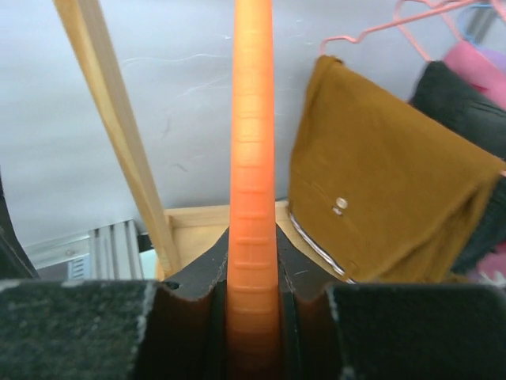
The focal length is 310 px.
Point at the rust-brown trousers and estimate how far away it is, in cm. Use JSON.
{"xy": [413, 185], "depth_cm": 33.6}
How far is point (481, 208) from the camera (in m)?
0.312
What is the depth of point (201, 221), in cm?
63.8
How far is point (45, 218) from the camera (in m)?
0.578
